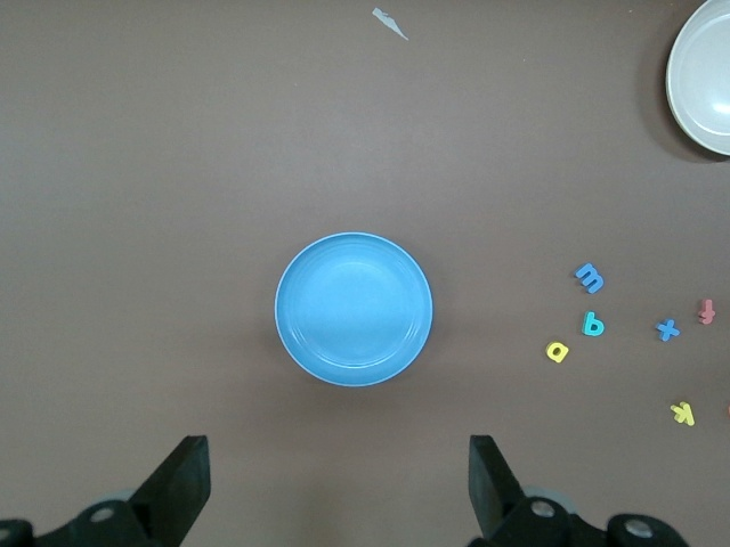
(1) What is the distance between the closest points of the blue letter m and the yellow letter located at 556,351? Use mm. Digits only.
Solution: 76
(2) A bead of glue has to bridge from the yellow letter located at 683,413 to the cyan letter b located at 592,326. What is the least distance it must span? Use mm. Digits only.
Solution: 147
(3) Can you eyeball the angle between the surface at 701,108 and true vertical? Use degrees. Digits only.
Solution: 89
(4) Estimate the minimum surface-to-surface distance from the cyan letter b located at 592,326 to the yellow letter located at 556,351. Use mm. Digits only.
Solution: 29
